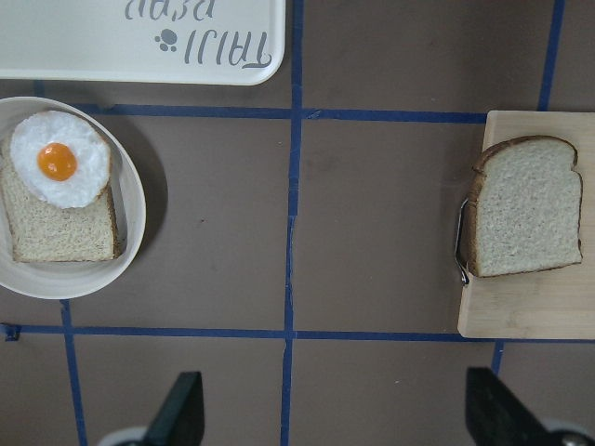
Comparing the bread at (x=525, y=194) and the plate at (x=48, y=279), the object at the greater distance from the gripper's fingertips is the plate.
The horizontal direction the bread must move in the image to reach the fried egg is left.
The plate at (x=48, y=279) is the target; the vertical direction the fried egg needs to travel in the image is down.
